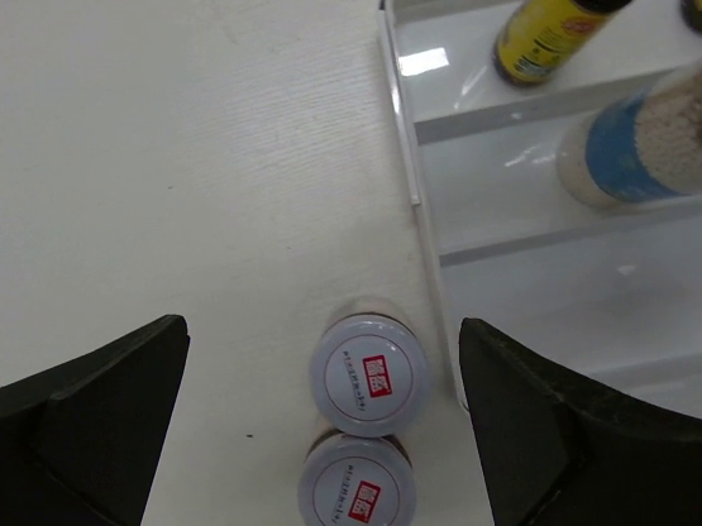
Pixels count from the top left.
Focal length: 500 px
- the point at column 697, row 206 ↔ the point at column 182, row 91 distance (cm): 35
- the point at column 697, row 206 z distance from camera (cm): 33
- the point at column 523, row 120 distance to camera (cm): 33
- the point at column 170, row 343–the point at column 523, row 120 distance (cm): 27
- lens-to-point at column 635, row 4 distance (cm): 32
